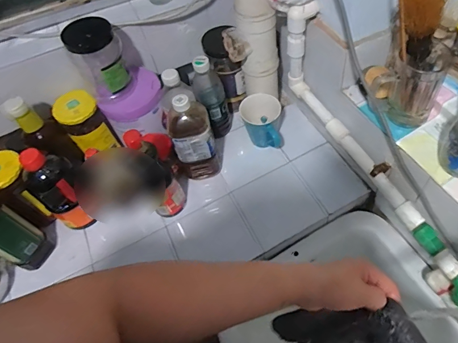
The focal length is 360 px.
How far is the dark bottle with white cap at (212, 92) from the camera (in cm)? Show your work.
Endpoints: (193, 58), (228, 132)
Real span: about 18.0 cm
Apparent span = sqrt((228 - 193)^2 + (132 - 58)^2) = 82 px
Depth = focal length * real span / apparent span = 360 * 18.0 / 82 = 79.0 cm
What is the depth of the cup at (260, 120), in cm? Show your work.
Endpoints: (261, 93), (261, 148)
Real span: about 12.0 cm
Apparent span = 148 - 93 = 55 px
Depth = focal length * real span / apparent span = 360 * 12.0 / 55 = 78.5 cm
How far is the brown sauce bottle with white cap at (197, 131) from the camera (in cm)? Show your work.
Endpoints: (180, 93), (202, 179)
Real span: about 18.2 cm
Apparent span = sqrt((202 - 180)^2 + (179 - 93)^2) = 89 px
Depth = focal length * real span / apparent span = 360 * 18.2 / 89 = 73.6 cm
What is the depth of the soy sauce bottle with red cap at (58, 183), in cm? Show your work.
Endpoints: (35, 148), (69, 227)
Real span: about 16.2 cm
Apparent span = sqrt((69 - 35)^2 + (227 - 148)^2) = 86 px
Depth = focal length * real span / apparent span = 360 * 16.2 / 86 = 67.8 cm
